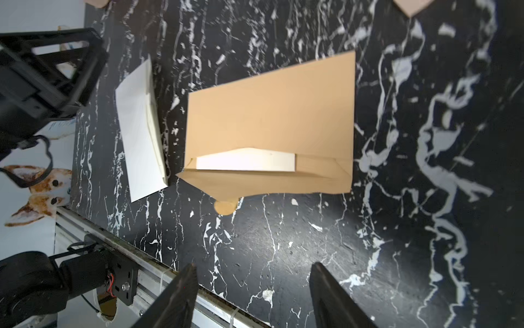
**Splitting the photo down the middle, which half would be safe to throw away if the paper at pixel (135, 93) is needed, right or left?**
right

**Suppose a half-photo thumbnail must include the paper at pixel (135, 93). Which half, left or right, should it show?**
left

